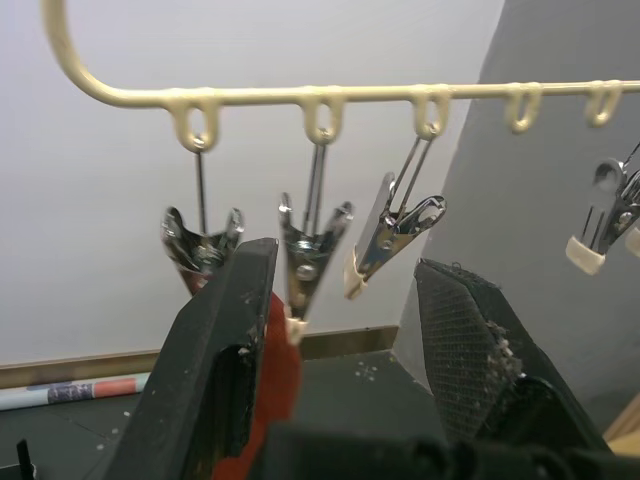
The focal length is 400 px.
Prompt: What's the depth to pixel (265,303)? A rough figure will do. Reply in plain English.
Response: 72 mm, roughly.

Prompt: What's the depth to pixel (205,296)? A rough figure will do. Reply in plain English.
Response: 74 mm, roughly.

Prompt: What's the depth to pixel (514,414)? A rough figure will do. Reply in plain English.
Response: 64 mm, roughly.

Prompt: What's the depth to pixel (269,449)? A rough figure will do. Reply in plain English.
Response: 45 mm, roughly.

Prompt: What's the depth to pixel (540,420)? A rough figure will do. Reply in plain English.
Response: 63 mm, roughly.

Prompt: What's the depth to pixel (470,323)? A rough figure will do. Reply in plain English.
Response: 75 mm, roughly.

Prompt: So is pixel (539,367) further from the camera than 30 mm, would you say?
Response: Yes.

Prompt: How far do you reckon pixel (205,296) is from pixel (539,367)? A rough figure will do. Reply in plain English.
Response: I get 59 mm.

